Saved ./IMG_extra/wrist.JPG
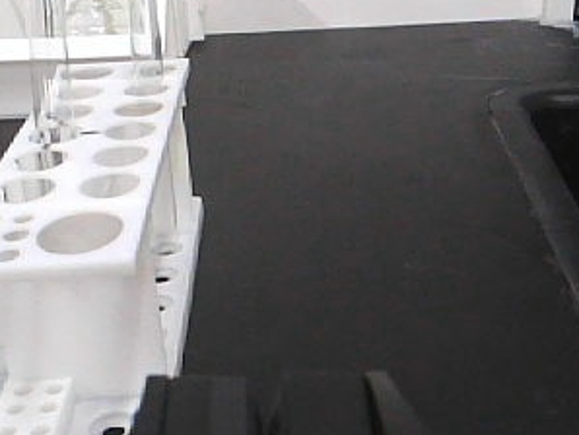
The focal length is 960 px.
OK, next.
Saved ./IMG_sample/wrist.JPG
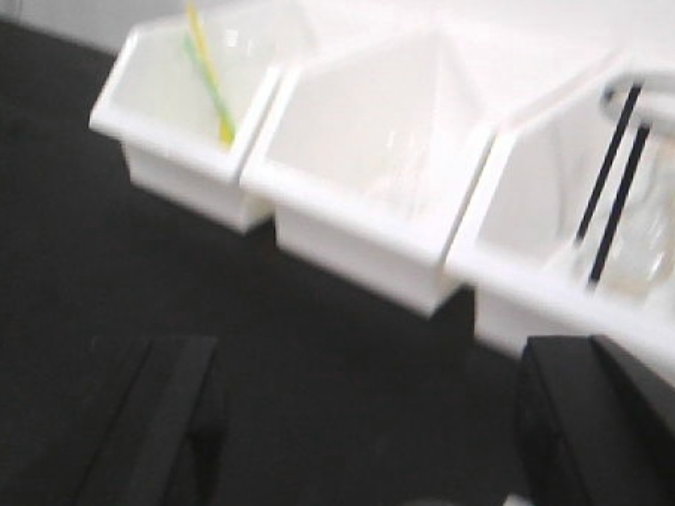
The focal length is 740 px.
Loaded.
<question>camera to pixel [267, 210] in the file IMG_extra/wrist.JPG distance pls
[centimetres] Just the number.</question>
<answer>57.2</answer>
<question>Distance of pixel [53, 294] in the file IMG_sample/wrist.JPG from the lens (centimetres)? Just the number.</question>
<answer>47.9</answer>
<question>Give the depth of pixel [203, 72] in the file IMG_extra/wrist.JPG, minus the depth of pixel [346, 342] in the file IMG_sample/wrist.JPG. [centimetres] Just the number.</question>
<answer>37.3</answer>
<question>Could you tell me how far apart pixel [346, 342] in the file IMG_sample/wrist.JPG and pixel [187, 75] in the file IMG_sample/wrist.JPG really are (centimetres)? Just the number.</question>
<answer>28.7</answer>
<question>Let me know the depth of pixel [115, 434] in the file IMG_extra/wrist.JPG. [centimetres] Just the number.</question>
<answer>38.6</answer>
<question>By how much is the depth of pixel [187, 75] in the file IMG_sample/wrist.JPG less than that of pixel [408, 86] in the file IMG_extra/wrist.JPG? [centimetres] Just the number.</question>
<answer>15.2</answer>
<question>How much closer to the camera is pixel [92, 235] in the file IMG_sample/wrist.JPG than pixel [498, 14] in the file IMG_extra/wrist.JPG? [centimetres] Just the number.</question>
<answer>35.8</answer>
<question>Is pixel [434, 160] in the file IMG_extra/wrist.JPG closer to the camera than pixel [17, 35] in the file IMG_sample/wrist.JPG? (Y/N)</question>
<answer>Y</answer>
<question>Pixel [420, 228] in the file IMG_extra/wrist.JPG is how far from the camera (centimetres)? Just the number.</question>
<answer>54.3</answer>
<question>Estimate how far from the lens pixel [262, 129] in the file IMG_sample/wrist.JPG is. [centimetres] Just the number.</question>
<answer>48.9</answer>
